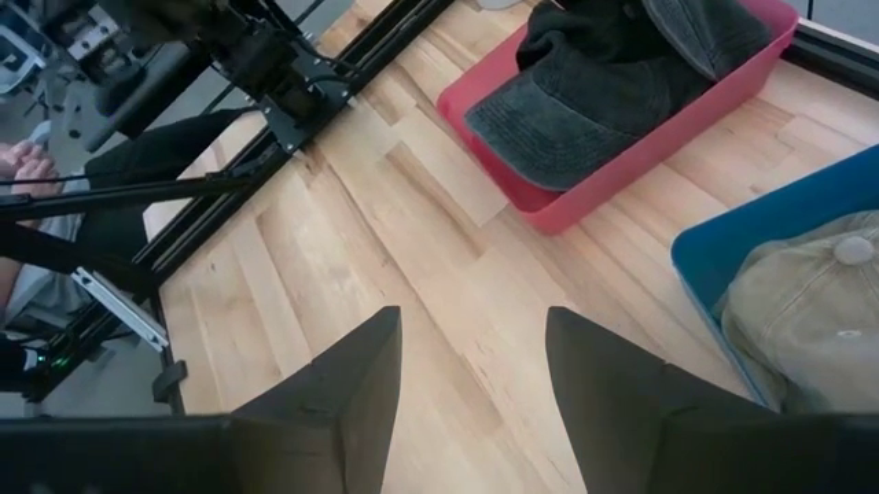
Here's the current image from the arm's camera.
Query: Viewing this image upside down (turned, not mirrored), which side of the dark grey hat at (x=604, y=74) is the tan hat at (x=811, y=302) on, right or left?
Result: Left
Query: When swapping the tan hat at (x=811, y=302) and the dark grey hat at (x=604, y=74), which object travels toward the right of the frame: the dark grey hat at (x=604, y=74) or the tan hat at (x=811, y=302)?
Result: The dark grey hat
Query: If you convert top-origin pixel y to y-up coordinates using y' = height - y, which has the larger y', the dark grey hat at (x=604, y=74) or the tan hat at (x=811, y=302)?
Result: The dark grey hat
